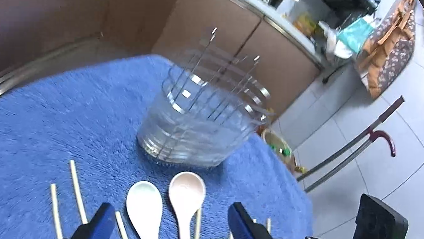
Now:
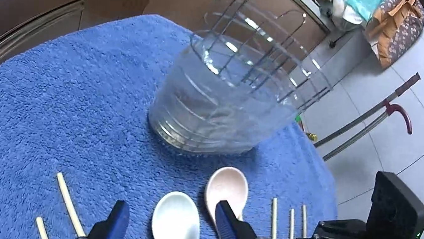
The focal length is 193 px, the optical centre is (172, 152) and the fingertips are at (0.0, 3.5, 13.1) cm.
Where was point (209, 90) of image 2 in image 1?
[170, 116]
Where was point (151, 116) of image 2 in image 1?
[139, 134]
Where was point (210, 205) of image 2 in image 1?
[172, 198]
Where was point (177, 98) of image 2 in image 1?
[153, 121]
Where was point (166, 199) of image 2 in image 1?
[139, 185]
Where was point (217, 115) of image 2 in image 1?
[176, 131]
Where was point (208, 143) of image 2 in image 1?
[175, 154]
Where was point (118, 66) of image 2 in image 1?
[121, 96]
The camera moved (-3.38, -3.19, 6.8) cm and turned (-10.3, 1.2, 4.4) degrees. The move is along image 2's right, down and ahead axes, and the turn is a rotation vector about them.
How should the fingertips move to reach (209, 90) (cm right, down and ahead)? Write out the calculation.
In image 1: (170, 116)
Lens distortion: small
Without the rotation = (170, 116) rotated by (10.3, -1.2, -4.4) degrees = (161, 79)
Disparity in x = 161 − 209 = -48 px
Pixels from centre = 161 − 172 = -11 px
Depth = (focal length × move right − pixels from centre × move ahead) / disparity = (193 × (-3.38) − (-11) × 6.8) / (-48) = (-652.34 − (-74.8)) / (-48) = -577.54 / (-48) = 12.0 cm
Right of the camera ≈ 2.4 cm
Down from the camera ≈ -4.1 cm
Offset = (right, down, depth) − fingertips = (2.4, -4.1, 12.0) − (0.0, 3.5, 13.1) = (2.4, -7.6, -1.1) cm
Would the fingertips close on that exact spot? no
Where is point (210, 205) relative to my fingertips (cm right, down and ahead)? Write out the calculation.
In image 1: (172, 198)
Lens distortion: small
Without the rotation = (172, 198) rotated by (10.3, -1.2, -4.4) degrees = (170, 163)
Disparity in y = 163 − 205 = -42 px
Pixels from centre = 163 − 152 = 11 px
Depth = (focal length × move down − pixels from centre × move ahead) / disparity = (193 × (-3.19) − 11 × 6.8) / (-42) = (-615.67 − 74.8) / (-42) = -690.47 / (-42) = 16.4 cm
Right of the camera ≈ 3.3 cm
Down from the camera ≈ 4.7 cm
Offset = (right, down, depth) − fingertips = (3.3, 4.7, 16.4) − (0.0, 3.5, 13.1) = (3.3, 1.2, 3.3) cm
Would the fingertips close on that exact spot? no
